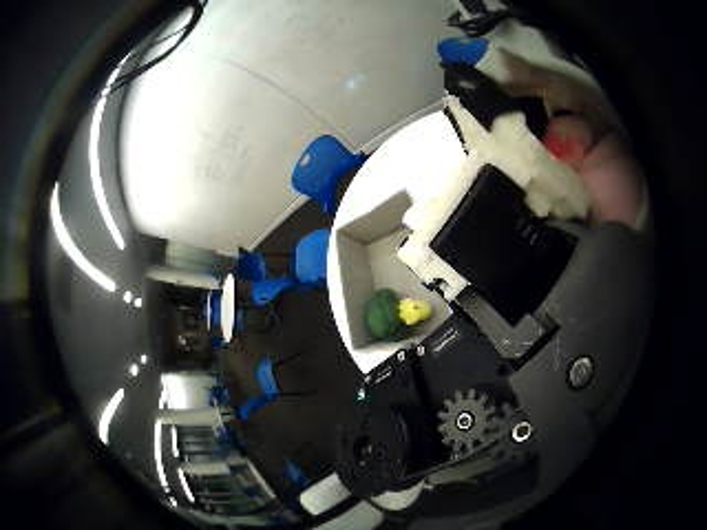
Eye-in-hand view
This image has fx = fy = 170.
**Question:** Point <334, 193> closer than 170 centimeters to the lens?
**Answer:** yes

